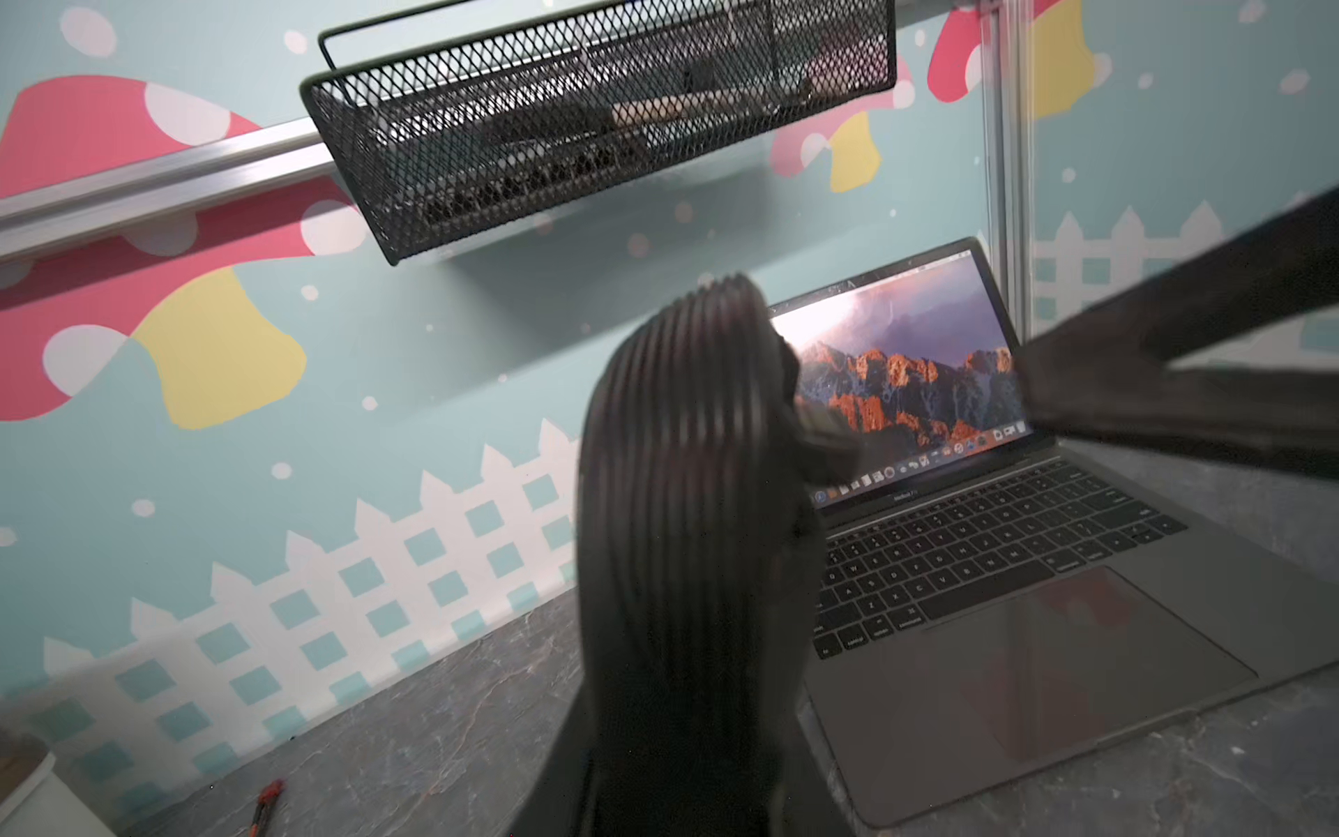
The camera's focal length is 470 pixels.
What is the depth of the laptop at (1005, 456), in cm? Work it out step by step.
Physical size ≈ 38.3 cm
Edges: (930, 251), (1111, 742)
Size in the image = √((1111 - 930)² + (742 - 251)²) = 523 px
Depth = focal length · physical size / size in the image = 470 · 38.3 / 523 = 34.4 cm
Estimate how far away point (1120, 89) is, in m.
0.477
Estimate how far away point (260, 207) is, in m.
0.368
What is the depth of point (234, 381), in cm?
38.3
